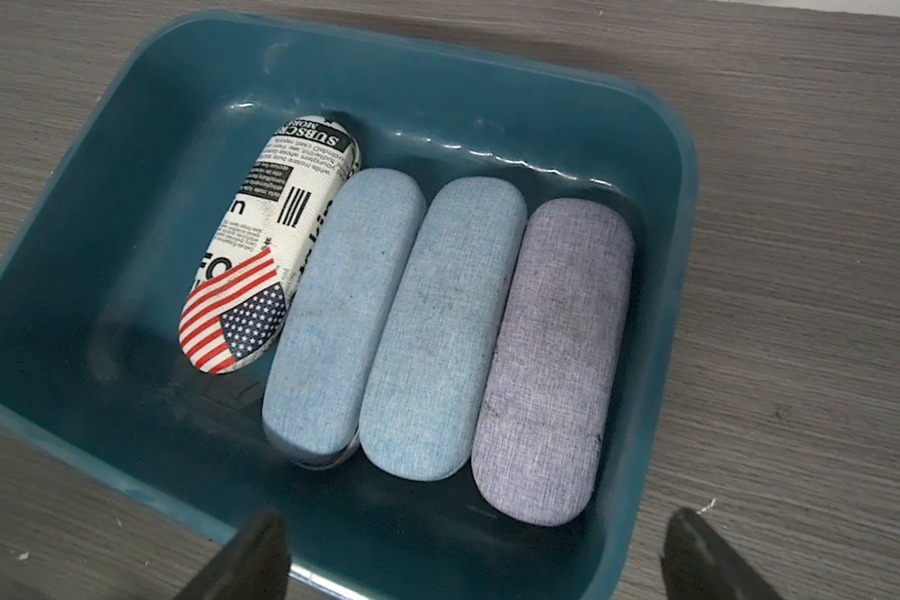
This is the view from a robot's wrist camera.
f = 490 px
Q1. One statement says the flag newspaper case located at (263, 248) is right of the image centre; another says it is left. Which should be accepted, the second or the first?
A1. the second

Q2. In a vertically flipped version of this photo, is the flag newspaper case located at (263, 248) on the right or left?
A2. left

